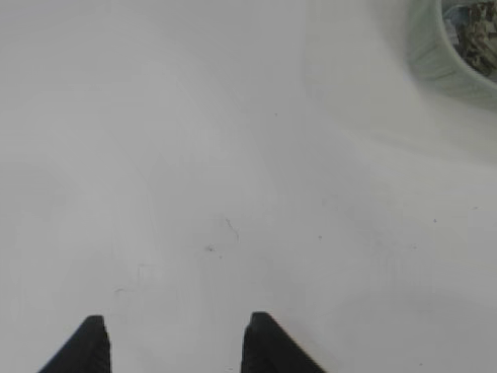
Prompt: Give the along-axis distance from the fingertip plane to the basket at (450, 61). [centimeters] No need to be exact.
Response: Approximately 9cm.

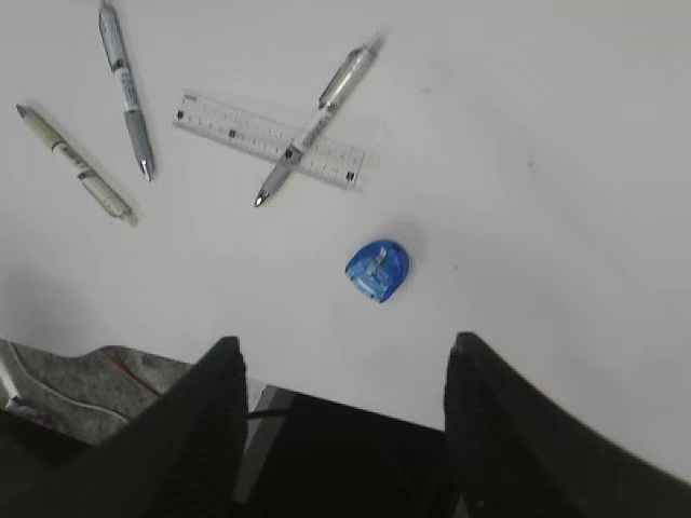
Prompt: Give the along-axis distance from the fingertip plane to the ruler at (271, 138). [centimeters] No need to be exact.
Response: Approximately 28cm.

